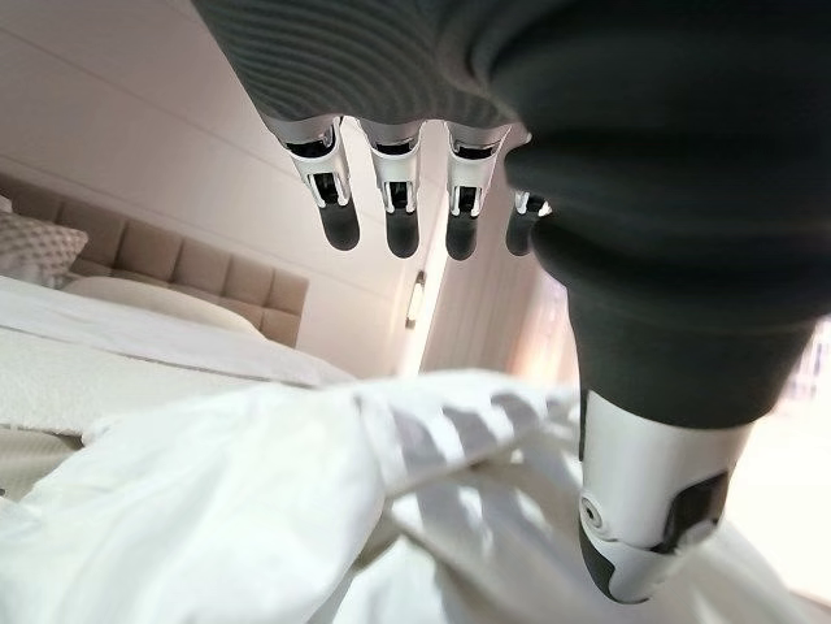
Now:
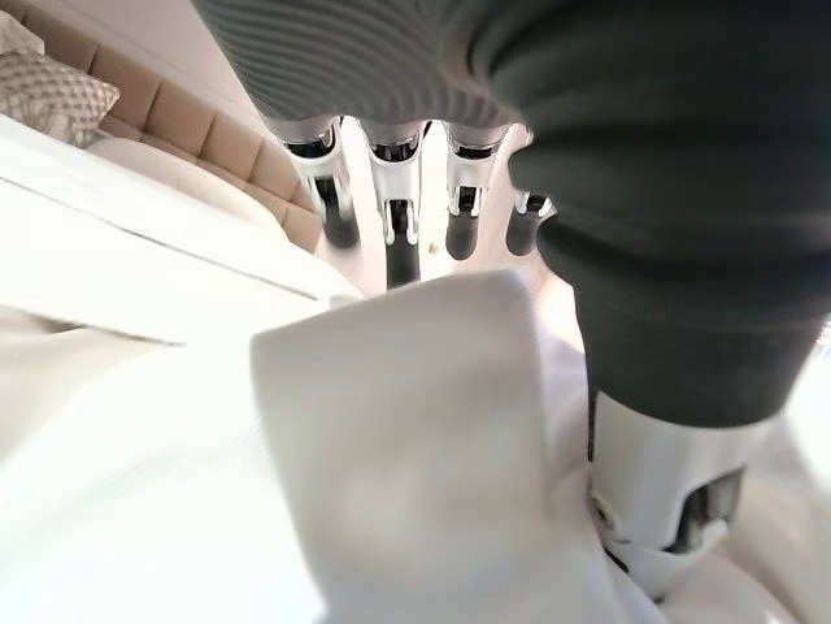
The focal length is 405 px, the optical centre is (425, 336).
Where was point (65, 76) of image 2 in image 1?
[33, 228]
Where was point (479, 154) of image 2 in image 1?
on the gripper
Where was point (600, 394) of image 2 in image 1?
on the gripper
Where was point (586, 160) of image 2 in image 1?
on the gripper
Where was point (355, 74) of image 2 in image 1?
on the gripper
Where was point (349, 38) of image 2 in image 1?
moved
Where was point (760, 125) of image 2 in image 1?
on the gripper
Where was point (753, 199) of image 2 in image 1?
on the gripper
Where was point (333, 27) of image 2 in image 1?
moved
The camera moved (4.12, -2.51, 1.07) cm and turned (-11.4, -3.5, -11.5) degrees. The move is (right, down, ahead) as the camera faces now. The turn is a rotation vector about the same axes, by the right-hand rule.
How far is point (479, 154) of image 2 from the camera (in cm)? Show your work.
In image 1: it moves with the camera, so can't triangulate
Depth by eye ~ 14.0 cm
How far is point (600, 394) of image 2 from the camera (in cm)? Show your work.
In image 1: it moves with the camera, so can't triangulate
Depth by eye ~ 7.2 cm
